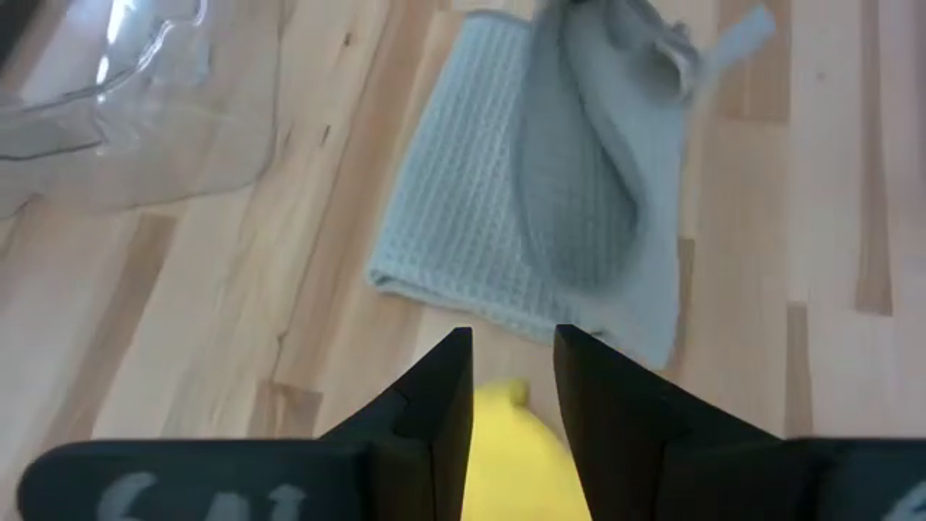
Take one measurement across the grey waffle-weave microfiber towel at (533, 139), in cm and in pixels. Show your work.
Physical size ~ 14.6 cm
Endpoints: (427, 107), (678, 184)
Apparent size = sqrt((678 - 427)**2 + (184 - 107)**2) = 263 px
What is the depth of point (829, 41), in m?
0.264
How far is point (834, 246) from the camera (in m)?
0.229
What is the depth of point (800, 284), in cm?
22.6
